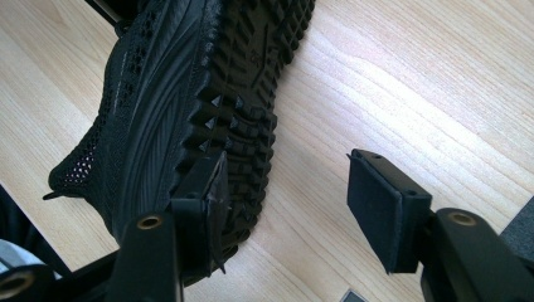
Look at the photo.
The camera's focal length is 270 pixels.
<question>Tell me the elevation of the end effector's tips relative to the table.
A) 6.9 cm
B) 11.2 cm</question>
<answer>A</answer>
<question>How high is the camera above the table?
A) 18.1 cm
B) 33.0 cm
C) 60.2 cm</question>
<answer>A</answer>
